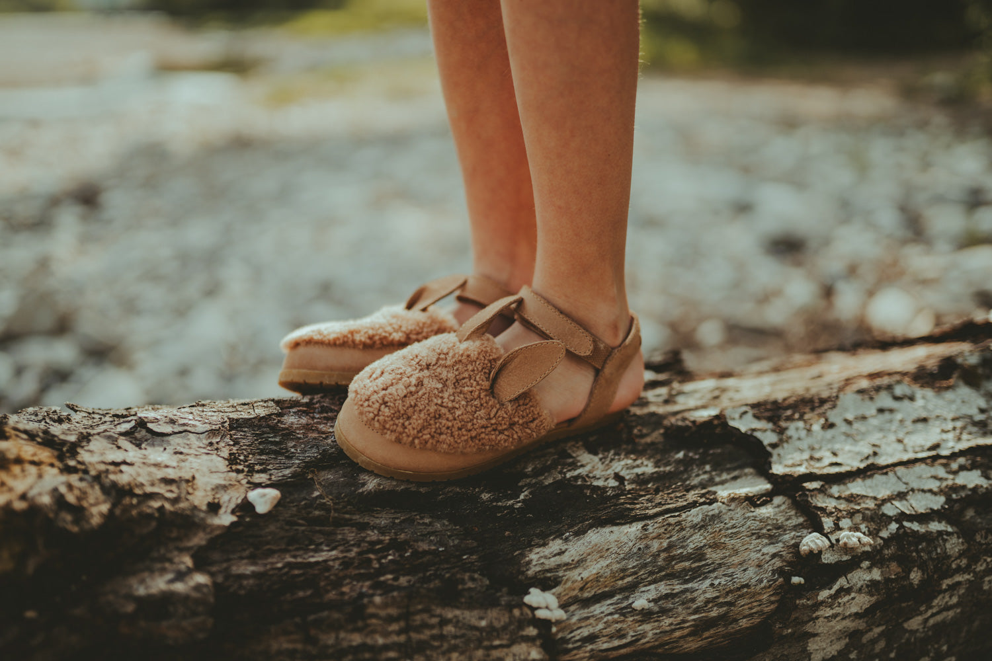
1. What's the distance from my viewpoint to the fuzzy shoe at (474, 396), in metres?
About 0.410 m.
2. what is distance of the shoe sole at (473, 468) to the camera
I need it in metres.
About 0.415 m.
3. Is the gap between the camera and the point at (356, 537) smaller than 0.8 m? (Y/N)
Y.
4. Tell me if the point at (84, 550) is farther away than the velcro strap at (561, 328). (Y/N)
N.
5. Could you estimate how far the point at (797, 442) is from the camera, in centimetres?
About 45.9 cm.
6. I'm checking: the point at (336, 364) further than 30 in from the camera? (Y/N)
N.
